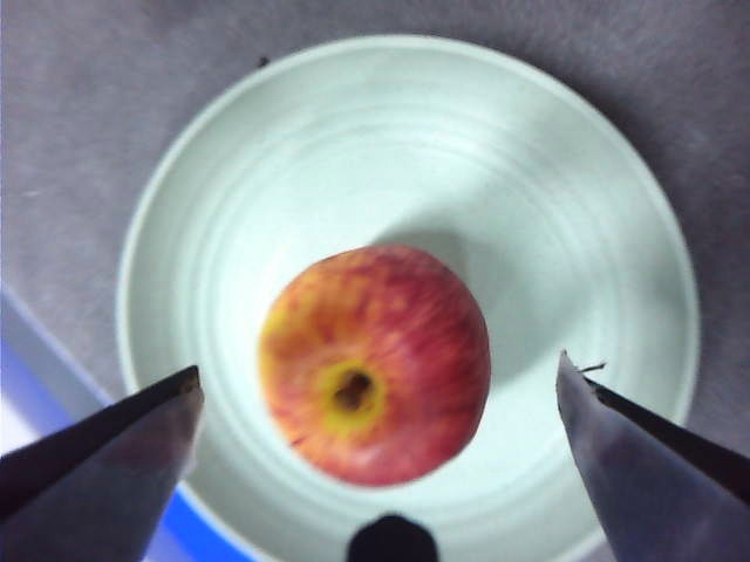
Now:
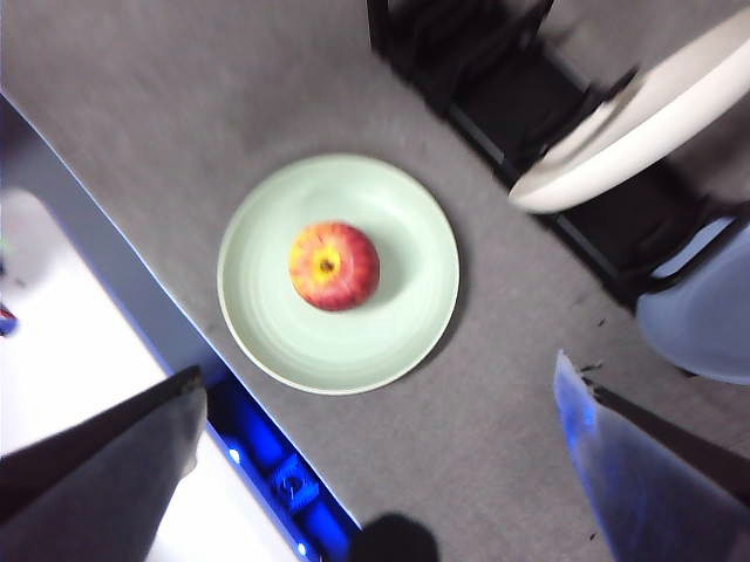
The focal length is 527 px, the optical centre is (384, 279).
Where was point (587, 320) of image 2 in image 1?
out of view
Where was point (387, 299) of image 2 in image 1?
[504, 382]
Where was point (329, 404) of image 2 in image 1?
out of view
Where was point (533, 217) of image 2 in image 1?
out of view
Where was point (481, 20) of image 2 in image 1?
out of view
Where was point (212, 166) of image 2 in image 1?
[91, 68]
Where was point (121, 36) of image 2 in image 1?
out of view
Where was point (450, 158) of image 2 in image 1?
[679, 6]
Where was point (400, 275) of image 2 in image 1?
[533, 330]
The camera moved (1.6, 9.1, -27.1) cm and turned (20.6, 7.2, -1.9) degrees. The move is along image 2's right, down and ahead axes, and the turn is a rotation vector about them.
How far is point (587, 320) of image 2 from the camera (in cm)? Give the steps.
Match in image 1: out of view, so can't triangulate
Depth by eye ≈ 44.1 cm
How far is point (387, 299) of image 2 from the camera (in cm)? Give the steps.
Match in image 1: (504, 382)
Lens distortion: small
Without the rotation = (504, 382) rotated by (-20.6, -7.2, 1.9) degrees = (441, 603)
Parallax in y = 603 - 299 = 304 px
Pixels from centre = 603 - 279 = 324 px
Depth = (focal length * move down - pixels from centre * move ahead) / parallax = (527 * 9.1 - 324 * (-27.1)) / 304 = (4795.7 - (-8780.4)) / 304 = 13576.1 / 304 = 44.7 cm
